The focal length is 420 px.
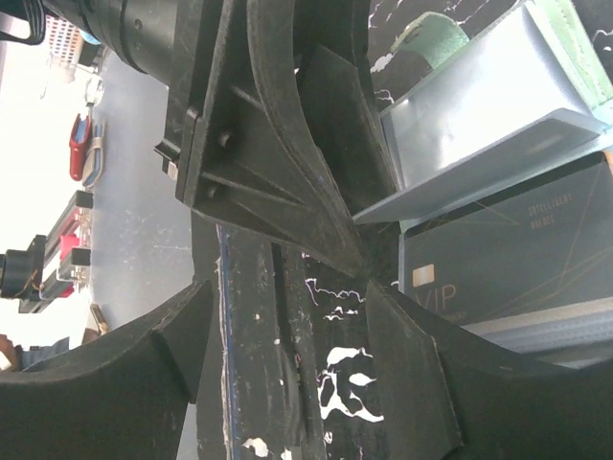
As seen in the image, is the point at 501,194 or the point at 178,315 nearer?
the point at 178,315

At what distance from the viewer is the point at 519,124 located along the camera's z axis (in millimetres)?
162

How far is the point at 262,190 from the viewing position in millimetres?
170

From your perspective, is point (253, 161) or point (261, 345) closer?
point (253, 161)

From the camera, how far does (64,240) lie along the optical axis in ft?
2.567

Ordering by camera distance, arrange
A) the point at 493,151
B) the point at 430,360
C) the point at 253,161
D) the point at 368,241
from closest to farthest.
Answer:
1. the point at 430,360
2. the point at 493,151
3. the point at 253,161
4. the point at 368,241

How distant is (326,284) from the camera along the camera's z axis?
0.851ft

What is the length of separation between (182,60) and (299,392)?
0.209 m

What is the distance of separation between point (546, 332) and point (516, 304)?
0.013 metres

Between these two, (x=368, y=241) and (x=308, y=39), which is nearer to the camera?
(x=308, y=39)

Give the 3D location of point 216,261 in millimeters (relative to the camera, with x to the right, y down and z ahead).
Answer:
(-78, 27, 359)

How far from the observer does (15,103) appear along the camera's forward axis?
83.16 inches

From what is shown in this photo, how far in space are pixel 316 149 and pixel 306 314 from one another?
14.1 cm

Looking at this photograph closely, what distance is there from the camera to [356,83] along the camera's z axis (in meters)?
0.187

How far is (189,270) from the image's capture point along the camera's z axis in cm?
40.1

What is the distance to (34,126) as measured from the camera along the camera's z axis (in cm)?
210.1

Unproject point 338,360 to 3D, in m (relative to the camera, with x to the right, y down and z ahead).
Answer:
(0.019, 0.076, 0.242)

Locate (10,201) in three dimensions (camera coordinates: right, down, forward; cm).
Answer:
(-143.4, -13.6, 194.8)

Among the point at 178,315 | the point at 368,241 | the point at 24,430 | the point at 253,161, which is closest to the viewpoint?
the point at 24,430

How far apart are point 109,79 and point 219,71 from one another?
751 millimetres

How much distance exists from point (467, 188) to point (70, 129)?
80.8 cm

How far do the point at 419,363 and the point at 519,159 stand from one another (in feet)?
0.332

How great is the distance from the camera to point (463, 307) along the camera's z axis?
16.9 centimetres
